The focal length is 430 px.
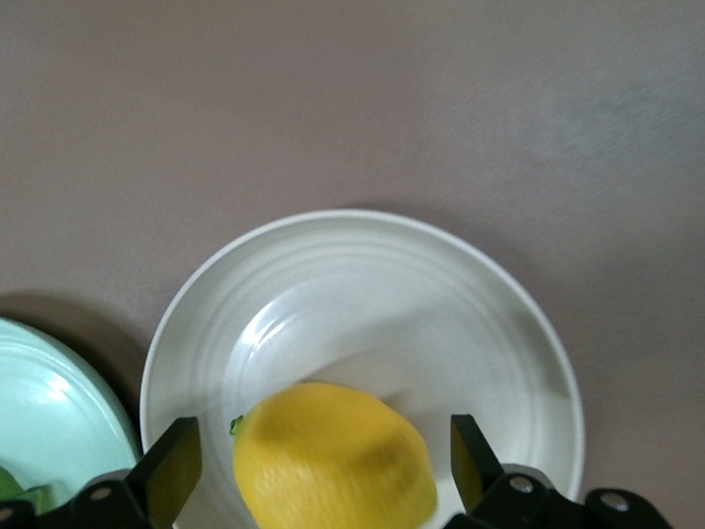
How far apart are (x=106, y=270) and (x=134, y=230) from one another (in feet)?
0.092

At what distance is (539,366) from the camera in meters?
0.183

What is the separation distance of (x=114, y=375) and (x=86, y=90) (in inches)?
5.98

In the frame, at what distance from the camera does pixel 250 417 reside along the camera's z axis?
7.04 inches

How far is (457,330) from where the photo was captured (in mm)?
192

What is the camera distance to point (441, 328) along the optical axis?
0.194 m

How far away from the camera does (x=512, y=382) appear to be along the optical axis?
0.620 ft

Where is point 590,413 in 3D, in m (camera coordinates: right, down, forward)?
(0.108, 0.068, 0.193)

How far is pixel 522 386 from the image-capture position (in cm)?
18.8

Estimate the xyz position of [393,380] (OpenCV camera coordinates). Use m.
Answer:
(0.018, 0.054, 0.201)

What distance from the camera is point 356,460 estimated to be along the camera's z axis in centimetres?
15.8

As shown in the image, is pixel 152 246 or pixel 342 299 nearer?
pixel 342 299

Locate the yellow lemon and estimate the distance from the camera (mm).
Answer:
[331, 459], 157 mm

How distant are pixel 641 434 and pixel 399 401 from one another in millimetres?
110

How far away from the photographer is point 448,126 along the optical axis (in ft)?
0.632

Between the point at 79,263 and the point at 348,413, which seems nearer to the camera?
the point at 348,413

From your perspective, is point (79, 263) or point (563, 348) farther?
point (79, 263)

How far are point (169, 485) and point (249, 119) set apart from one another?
16.0 centimetres
